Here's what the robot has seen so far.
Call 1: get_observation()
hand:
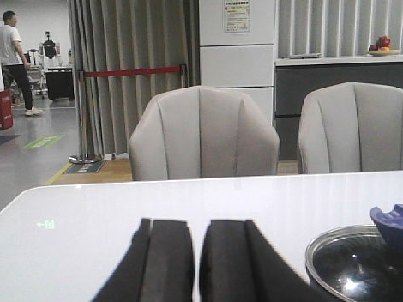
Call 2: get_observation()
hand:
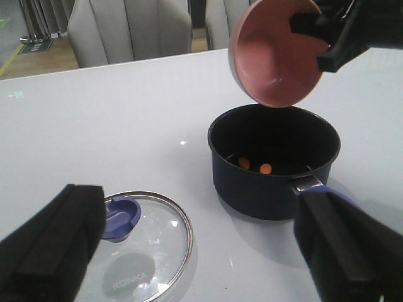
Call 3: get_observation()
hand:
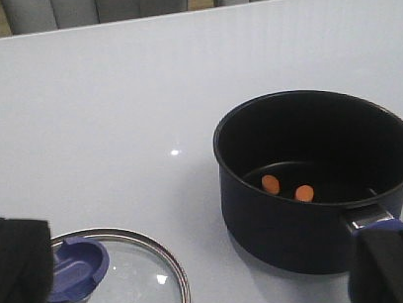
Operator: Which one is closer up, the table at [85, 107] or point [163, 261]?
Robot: point [163, 261]
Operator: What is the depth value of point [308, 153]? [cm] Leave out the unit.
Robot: 52.9
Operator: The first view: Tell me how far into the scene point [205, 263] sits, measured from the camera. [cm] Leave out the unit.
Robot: 9.8
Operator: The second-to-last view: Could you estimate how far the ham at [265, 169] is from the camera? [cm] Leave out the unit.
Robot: 49.2
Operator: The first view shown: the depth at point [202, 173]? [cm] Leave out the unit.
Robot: 122.5
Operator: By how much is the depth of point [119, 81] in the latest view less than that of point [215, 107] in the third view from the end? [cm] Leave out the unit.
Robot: 51.9
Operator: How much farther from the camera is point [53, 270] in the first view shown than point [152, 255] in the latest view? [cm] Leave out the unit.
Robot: 13.1
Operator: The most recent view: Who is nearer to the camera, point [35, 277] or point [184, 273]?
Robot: point [35, 277]
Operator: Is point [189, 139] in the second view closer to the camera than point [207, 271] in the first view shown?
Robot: No
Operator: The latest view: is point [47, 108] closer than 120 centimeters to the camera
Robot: Yes
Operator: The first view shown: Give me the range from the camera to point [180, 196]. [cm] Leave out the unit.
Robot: 82.5
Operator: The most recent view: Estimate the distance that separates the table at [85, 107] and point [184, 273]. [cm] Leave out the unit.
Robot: 31.8
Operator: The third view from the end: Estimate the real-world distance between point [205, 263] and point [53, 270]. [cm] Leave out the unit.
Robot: 52.6
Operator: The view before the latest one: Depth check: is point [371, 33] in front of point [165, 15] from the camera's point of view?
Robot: Yes
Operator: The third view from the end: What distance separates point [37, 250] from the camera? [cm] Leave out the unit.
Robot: 62.6
